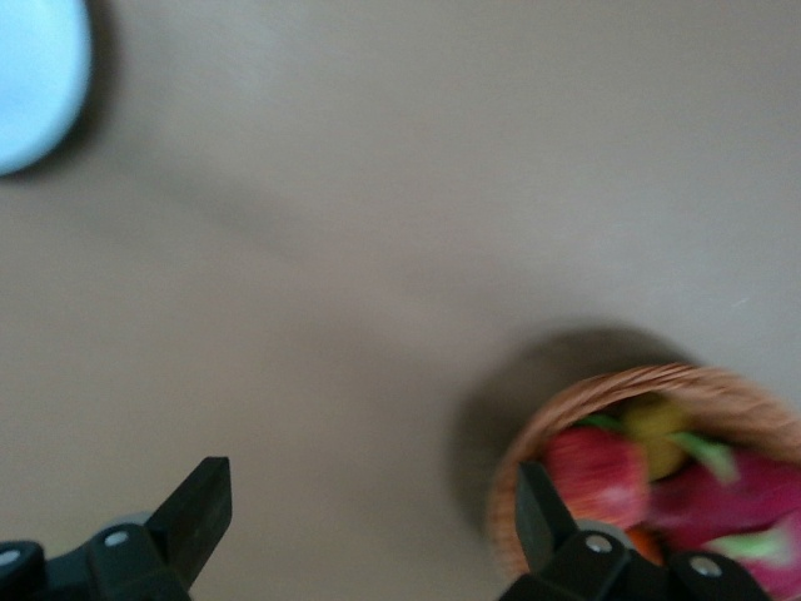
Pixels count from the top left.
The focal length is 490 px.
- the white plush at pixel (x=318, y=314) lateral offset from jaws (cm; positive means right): Not in this picture.
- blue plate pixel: (x=31, y=74)
